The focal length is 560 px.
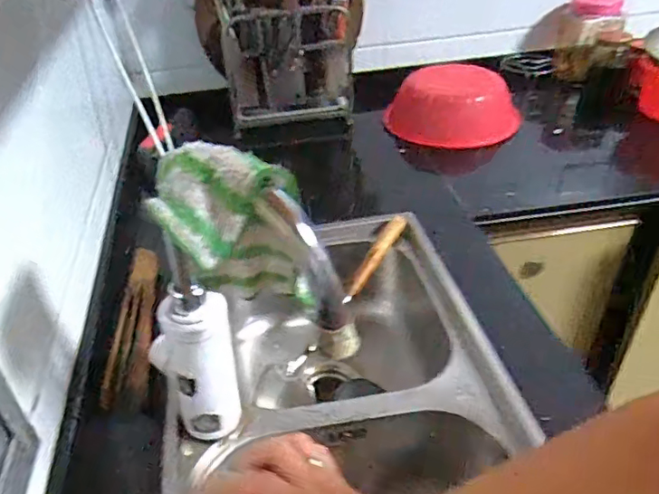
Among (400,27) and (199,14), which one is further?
(400,27)

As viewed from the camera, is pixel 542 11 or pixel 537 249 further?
pixel 542 11

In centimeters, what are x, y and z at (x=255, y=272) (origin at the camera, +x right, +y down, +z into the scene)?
(-6.0, 2.1, 44.3)

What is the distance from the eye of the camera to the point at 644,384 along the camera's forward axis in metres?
1.200

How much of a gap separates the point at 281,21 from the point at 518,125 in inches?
24.89

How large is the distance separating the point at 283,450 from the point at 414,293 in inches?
21.55

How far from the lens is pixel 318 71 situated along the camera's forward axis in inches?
45.76

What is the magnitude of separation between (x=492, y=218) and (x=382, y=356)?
29.4 cm

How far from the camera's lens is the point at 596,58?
1258 millimetres

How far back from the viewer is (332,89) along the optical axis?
1.206m

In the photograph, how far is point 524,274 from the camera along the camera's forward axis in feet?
3.431

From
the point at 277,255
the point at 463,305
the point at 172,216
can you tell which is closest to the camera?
the point at 172,216

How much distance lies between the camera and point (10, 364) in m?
0.472

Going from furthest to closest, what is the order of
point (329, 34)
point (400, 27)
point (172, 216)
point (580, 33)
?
point (400, 27) > point (580, 33) > point (329, 34) > point (172, 216)

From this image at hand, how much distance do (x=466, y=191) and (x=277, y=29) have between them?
702mm

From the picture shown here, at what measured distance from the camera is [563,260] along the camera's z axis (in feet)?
3.400

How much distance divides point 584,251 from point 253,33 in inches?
29.24

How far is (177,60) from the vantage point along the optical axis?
1.189 m

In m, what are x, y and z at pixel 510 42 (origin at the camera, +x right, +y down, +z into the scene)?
(0.420, -0.478, 1.337)

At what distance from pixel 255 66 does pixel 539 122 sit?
69.6 cm

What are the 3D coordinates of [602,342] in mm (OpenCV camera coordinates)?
(542, 191, 1156)

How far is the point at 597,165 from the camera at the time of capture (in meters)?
1.460

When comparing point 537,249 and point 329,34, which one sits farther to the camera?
point 329,34
